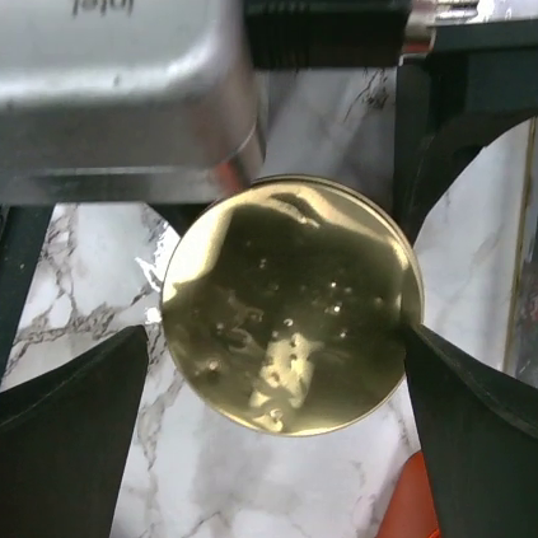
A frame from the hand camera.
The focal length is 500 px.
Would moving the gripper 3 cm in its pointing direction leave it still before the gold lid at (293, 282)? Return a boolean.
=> False
